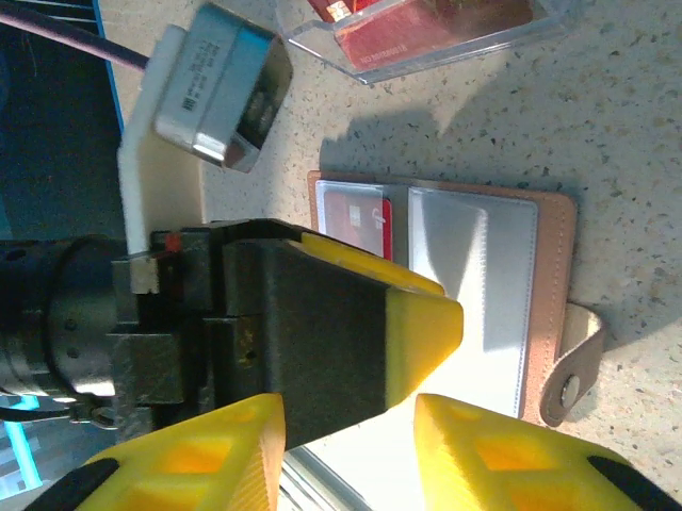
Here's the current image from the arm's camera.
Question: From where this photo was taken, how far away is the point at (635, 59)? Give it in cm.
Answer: Maybe 12.2 cm.

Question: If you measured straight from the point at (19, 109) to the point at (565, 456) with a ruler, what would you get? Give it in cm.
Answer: They're about 77.9 cm apart.

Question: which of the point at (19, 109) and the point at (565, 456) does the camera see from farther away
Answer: The point at (19, 109) sits farther back.

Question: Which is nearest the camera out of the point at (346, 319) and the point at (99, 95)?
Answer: It looks like the point at (346, 319) is nearer.

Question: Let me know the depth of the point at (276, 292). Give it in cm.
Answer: Its depth is about 11.1 cm.

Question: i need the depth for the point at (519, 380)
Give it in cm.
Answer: Close to 16.7 cm.

